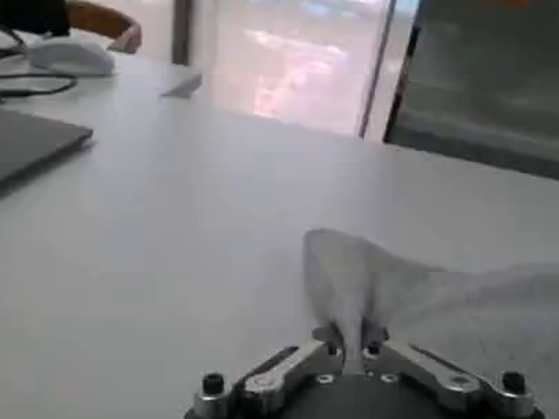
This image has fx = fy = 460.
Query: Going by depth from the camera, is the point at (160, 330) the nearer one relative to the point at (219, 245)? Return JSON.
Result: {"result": true}
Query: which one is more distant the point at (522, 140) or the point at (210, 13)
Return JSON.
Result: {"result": "point at (210, 13)"}
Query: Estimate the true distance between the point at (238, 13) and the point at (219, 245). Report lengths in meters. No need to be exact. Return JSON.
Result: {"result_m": 1.53}
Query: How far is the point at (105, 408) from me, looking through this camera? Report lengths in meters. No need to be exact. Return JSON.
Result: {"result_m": 0.18}
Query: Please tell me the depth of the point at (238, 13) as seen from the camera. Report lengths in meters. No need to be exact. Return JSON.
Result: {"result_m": 1.64}
